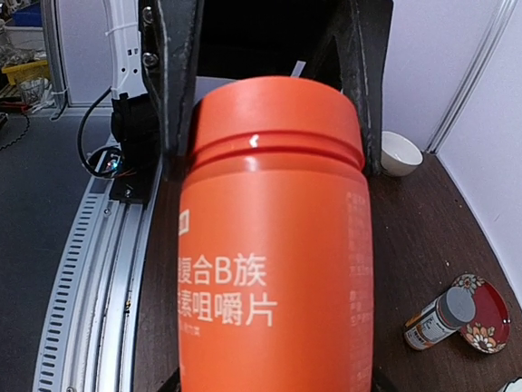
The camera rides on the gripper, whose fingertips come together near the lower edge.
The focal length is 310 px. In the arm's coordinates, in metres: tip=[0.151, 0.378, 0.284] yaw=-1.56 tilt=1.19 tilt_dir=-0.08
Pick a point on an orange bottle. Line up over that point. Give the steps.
Orange bottle: at (276, 283)
Where the gripper would land: (276, 380)
Offset right in the image ≈ -0.012 m
Offset up in the image ≈ 0.006 m
Image right, in the arm's axes = (cos(yaw), sin(yaw)) = (cos(-1.56), sin(-1.56)) = (0.011, -1.000)
Image up, in the arm's axes = (-sin(yaw), cos(yaw)) = (1.000, 0.011)
Move = offset right × image right + offset up × image up = -0.012 × (0.011, -1.000) + 0.006 × (1.000, 0.011) = (0.006, 0.012) m
Goal = tip + move = (0.151, 0.378) + (0.006, 0.012) = (0.157, 0.390) m
Length of the move = √(0.006² + 0.012²) = 0.013 m
Lined up to begin with (within 0.02 m)? 0.013 < 0.02, so yes
